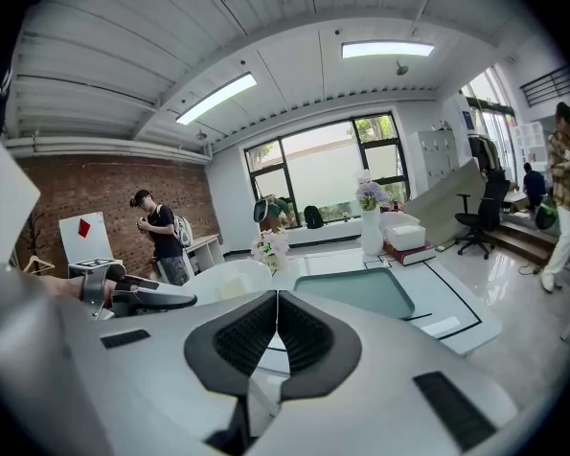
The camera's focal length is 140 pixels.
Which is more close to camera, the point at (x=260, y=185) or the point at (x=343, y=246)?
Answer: the point at (x=343, y=246)
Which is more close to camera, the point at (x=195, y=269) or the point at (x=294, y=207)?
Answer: the point at (x=195, y=269)
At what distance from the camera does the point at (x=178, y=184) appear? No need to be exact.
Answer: 260 centimeters
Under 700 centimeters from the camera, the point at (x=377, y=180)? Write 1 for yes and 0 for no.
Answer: 1
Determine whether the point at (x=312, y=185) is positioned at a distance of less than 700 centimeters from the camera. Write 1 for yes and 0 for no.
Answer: 1
